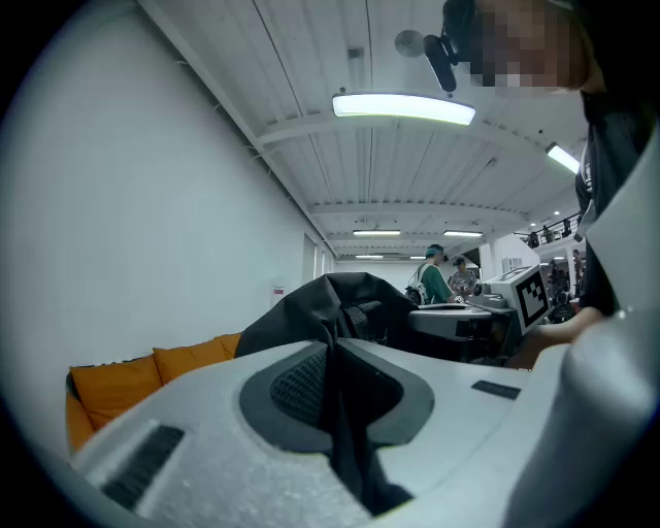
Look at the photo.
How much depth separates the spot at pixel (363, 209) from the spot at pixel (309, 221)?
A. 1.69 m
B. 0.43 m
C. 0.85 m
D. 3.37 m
C.

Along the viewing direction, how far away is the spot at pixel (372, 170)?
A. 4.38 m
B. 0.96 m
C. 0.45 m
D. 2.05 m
D.

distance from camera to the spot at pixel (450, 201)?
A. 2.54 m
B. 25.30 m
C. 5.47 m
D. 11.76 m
A.

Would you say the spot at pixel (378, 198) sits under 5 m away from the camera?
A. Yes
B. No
A.

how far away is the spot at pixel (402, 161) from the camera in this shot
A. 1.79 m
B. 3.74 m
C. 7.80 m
A.

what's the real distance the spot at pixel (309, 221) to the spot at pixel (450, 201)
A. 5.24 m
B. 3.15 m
B.

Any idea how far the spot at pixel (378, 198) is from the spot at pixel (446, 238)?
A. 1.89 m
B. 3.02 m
B.

